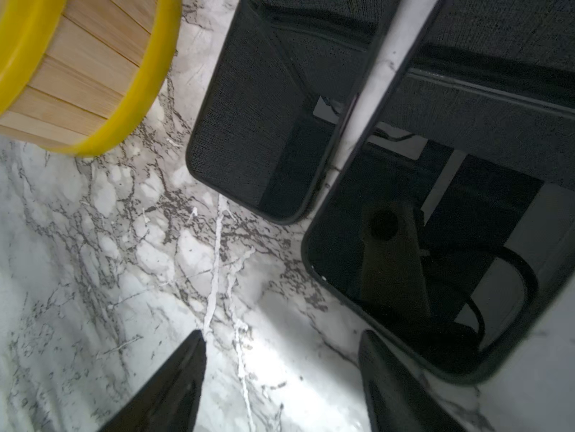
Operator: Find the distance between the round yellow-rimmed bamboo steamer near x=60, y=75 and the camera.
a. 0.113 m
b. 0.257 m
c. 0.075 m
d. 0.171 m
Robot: a.
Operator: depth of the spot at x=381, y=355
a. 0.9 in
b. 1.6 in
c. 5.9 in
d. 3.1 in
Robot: d.
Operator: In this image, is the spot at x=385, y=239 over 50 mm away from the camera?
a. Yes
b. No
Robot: a.
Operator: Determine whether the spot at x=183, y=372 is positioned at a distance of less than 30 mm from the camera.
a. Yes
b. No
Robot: b.
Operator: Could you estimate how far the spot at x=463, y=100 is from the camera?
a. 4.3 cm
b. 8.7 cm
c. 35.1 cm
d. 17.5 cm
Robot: b.
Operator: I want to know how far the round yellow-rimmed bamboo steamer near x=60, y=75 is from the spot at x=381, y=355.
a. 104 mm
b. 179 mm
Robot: b.
